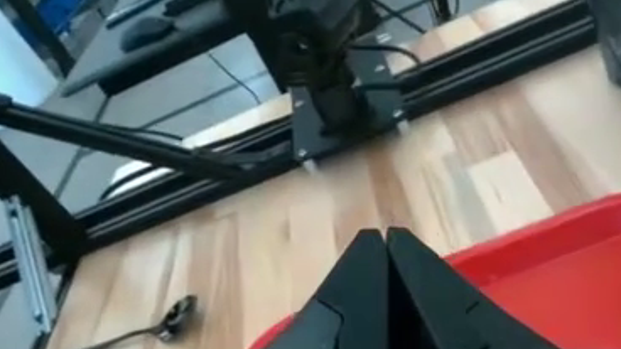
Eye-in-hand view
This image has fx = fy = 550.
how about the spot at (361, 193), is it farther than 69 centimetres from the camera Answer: no
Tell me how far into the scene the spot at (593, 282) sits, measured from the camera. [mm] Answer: Close to 349 millimetres.
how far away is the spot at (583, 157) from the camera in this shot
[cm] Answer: The depth is 43.5 centimetres.
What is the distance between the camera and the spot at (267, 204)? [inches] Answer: About 22.7 inches from the camera.
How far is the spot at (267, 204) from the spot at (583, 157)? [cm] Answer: Straight line: 30.4 centimetres.
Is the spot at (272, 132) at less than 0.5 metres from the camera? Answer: no
